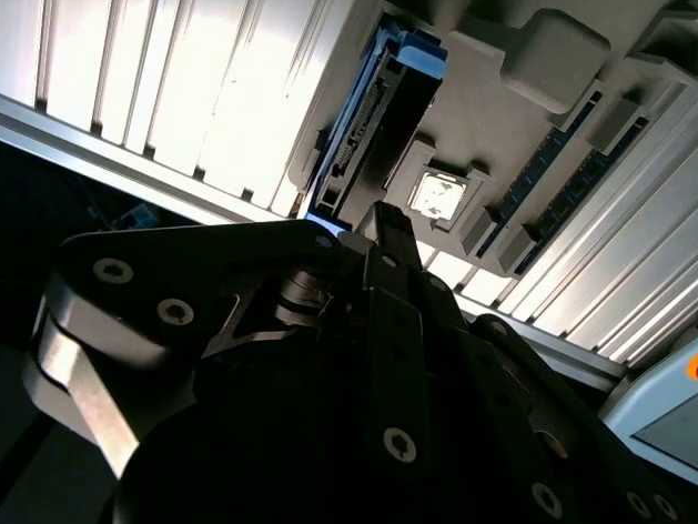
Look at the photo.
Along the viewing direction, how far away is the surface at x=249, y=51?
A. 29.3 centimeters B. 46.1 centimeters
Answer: A. 29.3 centimeters
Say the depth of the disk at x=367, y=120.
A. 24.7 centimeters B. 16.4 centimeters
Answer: B. 16.4 centimeters
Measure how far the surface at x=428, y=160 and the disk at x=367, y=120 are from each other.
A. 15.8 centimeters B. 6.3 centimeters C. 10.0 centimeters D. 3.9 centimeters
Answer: A. 15.8 centimeters
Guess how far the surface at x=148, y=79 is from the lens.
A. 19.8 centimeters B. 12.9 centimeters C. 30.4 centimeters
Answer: C. 30.4 centimeters
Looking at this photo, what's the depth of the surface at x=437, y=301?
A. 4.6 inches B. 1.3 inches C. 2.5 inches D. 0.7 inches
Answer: A. 4.6 inches
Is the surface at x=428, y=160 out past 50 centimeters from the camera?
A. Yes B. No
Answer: B. No
